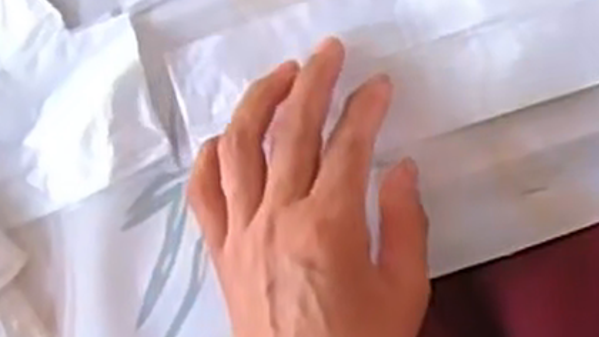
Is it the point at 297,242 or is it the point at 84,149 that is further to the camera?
the point at 84,149

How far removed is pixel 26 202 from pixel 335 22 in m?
0.175

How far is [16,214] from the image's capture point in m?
0.545

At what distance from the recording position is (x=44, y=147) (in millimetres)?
534

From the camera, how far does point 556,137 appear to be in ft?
1.622

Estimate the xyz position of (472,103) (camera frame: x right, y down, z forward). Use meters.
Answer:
(0.077, -0.029, 0.500)

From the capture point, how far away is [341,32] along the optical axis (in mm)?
510

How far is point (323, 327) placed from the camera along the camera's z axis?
0.441 m

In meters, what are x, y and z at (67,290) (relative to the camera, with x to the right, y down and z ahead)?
(-0.113, 0.059, 0.540)

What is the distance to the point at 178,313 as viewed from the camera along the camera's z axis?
0.535 metres

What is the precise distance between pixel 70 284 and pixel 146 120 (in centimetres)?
8.9

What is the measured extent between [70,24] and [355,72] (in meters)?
0.139

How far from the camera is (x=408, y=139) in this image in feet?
1.656

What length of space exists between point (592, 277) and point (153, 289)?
202 millimetres

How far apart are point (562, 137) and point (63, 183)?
23.2cm

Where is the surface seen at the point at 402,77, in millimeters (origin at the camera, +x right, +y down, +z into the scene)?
(46, -41, 505)

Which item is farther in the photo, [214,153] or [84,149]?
[84,149]

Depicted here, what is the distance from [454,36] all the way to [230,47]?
106mm

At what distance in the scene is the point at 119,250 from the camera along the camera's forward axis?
533 mm

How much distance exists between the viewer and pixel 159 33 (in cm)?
52.3
